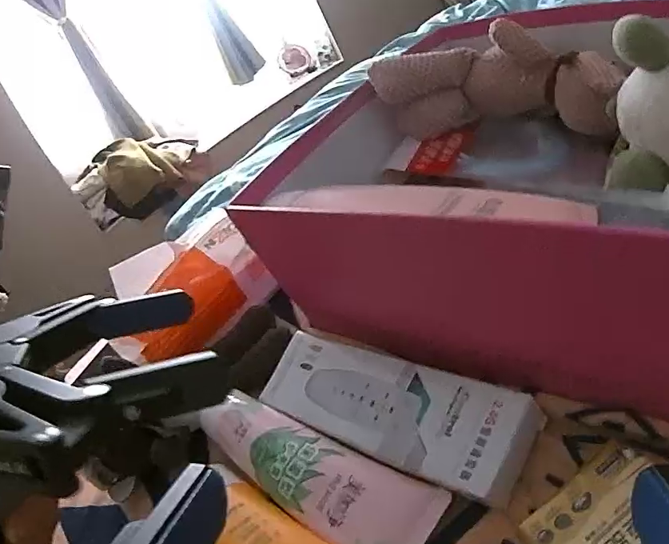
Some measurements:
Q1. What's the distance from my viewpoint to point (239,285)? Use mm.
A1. Around 354 millimeters

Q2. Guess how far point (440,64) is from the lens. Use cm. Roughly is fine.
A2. Around 30 centimeters

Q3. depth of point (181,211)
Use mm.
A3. Around 1167 millimeters

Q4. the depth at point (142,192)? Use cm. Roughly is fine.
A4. Around 201 centimeters

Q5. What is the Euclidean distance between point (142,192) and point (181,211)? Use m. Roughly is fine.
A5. Around 0.98 meters

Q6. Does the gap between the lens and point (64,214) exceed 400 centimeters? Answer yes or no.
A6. No

